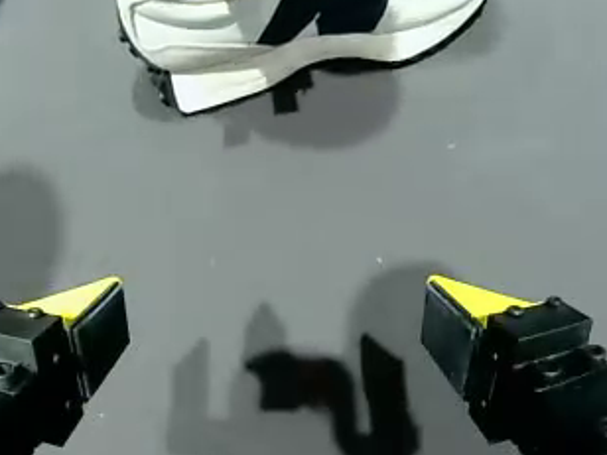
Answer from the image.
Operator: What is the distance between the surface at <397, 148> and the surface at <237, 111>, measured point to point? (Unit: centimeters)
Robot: 11.2 centimeters
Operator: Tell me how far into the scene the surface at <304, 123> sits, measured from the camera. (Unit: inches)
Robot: 10.7 inches
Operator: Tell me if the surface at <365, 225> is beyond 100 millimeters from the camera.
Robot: yes
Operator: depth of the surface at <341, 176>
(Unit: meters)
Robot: 0.259 meters
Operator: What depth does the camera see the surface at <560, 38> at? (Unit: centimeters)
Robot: 27.5 centimeters
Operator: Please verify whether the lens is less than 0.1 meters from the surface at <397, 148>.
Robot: no
